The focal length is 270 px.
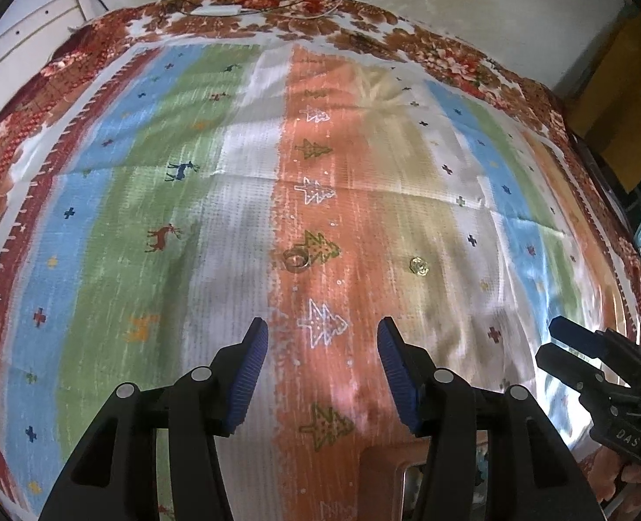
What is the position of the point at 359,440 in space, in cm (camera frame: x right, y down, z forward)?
(3.0, 13.9, 17.3)

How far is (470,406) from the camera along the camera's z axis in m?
0.06

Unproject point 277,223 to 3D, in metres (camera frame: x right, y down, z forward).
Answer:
(-0.040, -0.034, 0.243)

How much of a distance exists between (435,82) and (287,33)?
1.270 feet

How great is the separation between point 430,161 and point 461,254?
0.479ft

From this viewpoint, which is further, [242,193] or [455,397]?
[242,193]

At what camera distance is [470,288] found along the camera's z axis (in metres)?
0.26

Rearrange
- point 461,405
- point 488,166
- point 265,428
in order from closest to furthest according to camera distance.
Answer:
point 461,405 → point 265,428 → point 488,166

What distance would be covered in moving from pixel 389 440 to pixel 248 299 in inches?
6.41

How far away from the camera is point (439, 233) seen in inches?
11.15

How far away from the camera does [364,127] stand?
0.34m

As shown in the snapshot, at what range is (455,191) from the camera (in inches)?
12.66

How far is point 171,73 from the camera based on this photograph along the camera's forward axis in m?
0.33

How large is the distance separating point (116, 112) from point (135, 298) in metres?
0.30

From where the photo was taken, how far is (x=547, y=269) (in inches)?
12.52

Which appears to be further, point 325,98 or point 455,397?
point 325,98

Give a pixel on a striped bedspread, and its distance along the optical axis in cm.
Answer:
[98,241], 19.0 cm

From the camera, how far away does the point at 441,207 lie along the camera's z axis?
0.987 ft
